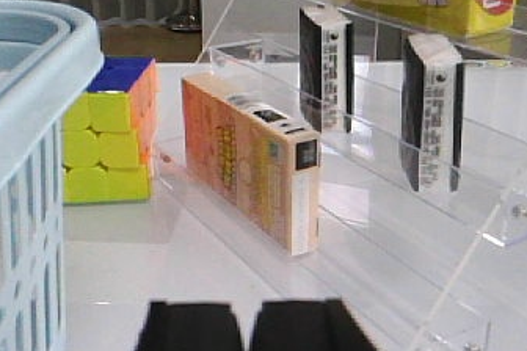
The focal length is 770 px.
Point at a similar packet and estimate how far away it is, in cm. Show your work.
Location: (325, 68)
Endpoints: (326, 7), (326, 129)
Size in the image = 129 - 7 = 122 px
True size ~ 7.9 cm
Depth = focal length * true size / size in the image = 770 * 7.9 / 122 = 49.9 cm
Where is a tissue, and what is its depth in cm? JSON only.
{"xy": [428, 113], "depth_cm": 40.4}
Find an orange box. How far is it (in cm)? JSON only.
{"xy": [248, 160], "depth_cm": 51.7}
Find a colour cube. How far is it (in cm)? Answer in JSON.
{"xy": [107, 130], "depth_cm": 55.6}
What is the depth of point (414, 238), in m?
0.528
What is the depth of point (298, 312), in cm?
10.7
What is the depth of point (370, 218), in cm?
55.5
